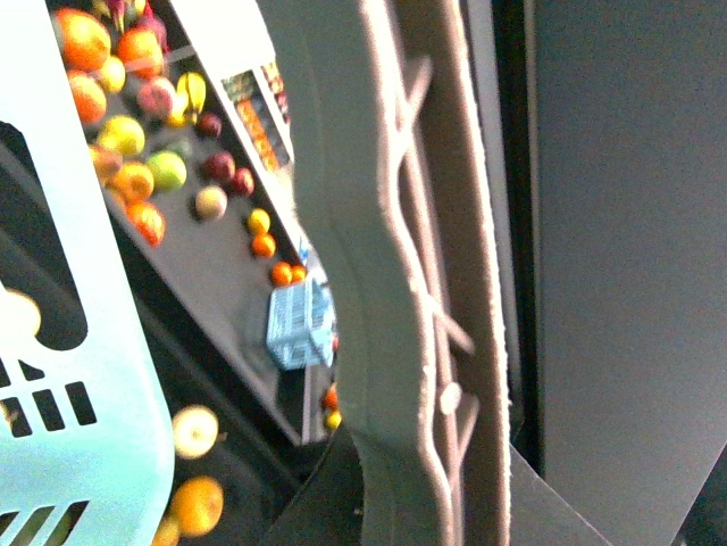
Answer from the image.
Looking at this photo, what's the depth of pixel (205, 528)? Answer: I'd say 75 cm.
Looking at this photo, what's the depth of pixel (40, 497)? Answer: I'd say 22 cm.
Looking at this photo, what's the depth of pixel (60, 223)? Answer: I'd say 20 cm.
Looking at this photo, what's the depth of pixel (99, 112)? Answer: I'd say 76 cm.
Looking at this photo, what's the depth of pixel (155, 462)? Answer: I'd say 23 cm.
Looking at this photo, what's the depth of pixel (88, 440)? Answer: I'd say 22 cm.
